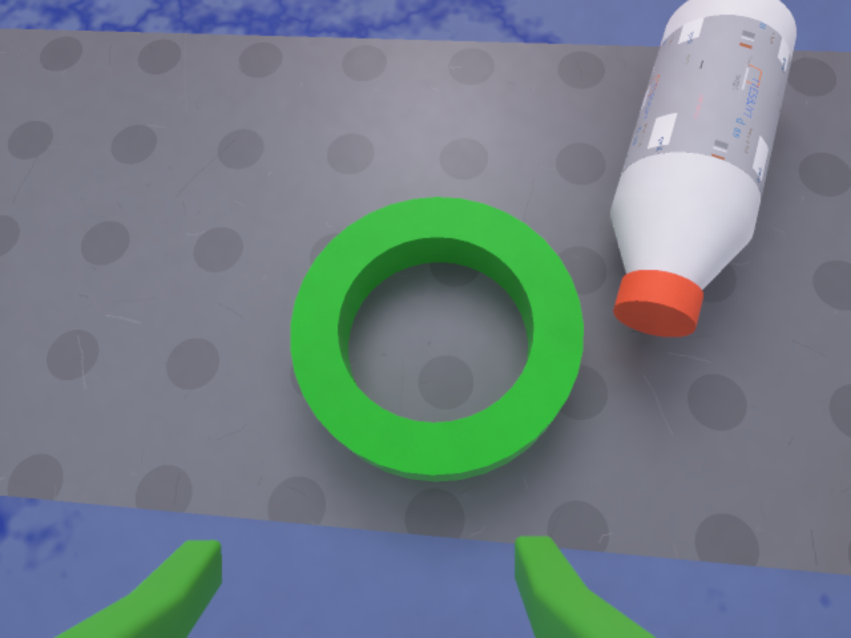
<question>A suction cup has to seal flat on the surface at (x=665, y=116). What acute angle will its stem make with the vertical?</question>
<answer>~44 deg</answer>
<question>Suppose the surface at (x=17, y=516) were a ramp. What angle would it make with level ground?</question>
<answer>~0 deg</answer>
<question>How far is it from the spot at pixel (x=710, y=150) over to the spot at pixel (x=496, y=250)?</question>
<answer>~86 mm</answer>
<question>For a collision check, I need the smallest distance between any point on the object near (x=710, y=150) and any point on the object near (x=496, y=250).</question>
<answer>~12 mm</answer>
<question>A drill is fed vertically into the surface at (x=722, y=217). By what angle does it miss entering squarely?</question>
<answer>~36 deg</answer>
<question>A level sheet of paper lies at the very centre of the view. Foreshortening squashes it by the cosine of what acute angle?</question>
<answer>~20 deg</answer>
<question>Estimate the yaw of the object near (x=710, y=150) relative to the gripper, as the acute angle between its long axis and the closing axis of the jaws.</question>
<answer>~69 deg</answer>
